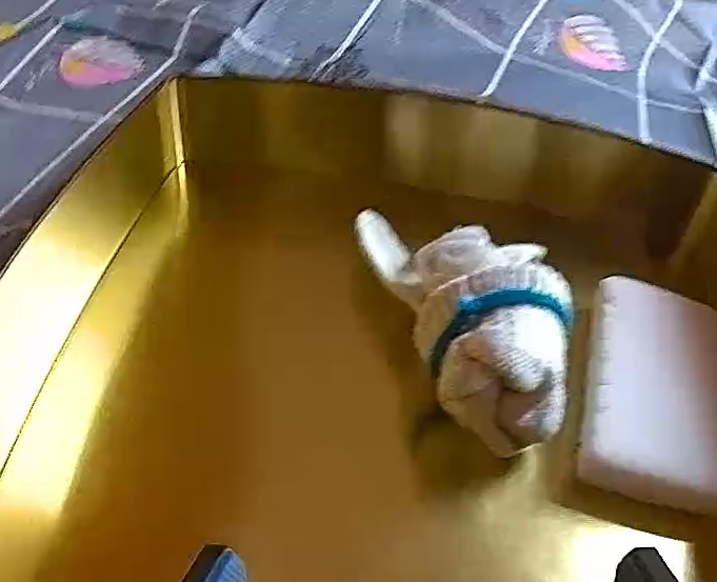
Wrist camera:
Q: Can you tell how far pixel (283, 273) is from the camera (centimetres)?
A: Maybe 27.2 centimetres.
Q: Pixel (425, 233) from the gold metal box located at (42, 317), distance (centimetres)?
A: ~17.1 centimetres
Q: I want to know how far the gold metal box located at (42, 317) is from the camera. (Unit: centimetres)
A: The gold metal box located at (42, 317) sits about 21.9 centimetres away.
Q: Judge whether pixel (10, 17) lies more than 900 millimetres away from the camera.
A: no
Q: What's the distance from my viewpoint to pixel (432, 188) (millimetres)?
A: The depth is 319 millimetres.
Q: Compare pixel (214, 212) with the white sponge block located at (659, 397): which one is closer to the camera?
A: The white sponge block located at (659, 397) is in front.
